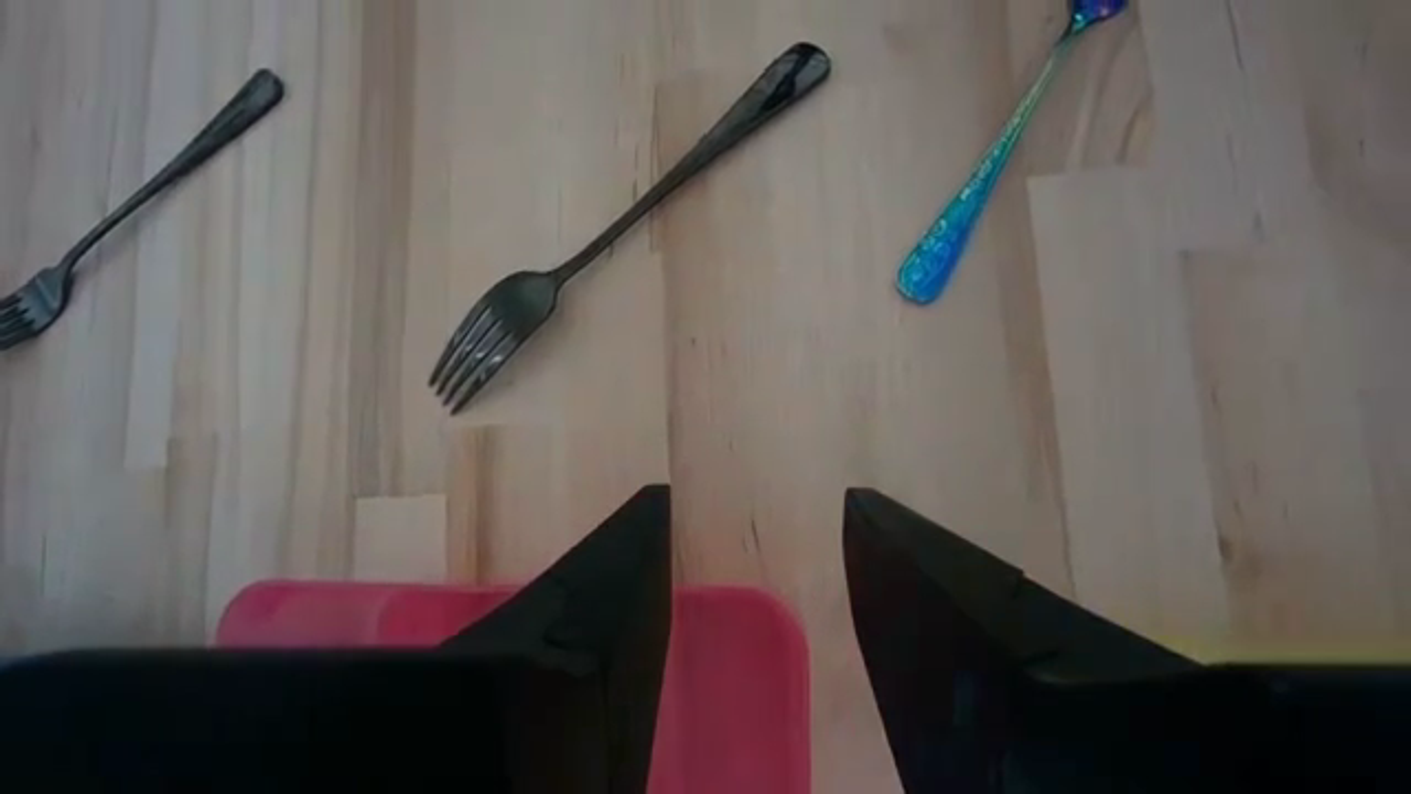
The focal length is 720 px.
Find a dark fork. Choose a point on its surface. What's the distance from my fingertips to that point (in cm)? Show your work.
Where the fingertips would meet: pixel (776, 528), depth ≈ 11.0 cm
Dark fork: pixel (501, 320), depth ≈ 28.0 cm
Forward = object depth - fingertip depth = 28.0 - 11.0 = 17.0 cm
Right of the fingertips ≈ -9.2 cm
Down from the fingertips ≈ -5.2 cm
Total distance = sqrt(forward^2 + right^2 + down^2) = sqrt(17.0^2 + (-9.2)^2 + (-5.2)^2) = 20.0 cm
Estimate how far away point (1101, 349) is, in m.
0.251
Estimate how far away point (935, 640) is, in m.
0.075
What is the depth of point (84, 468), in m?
0.323
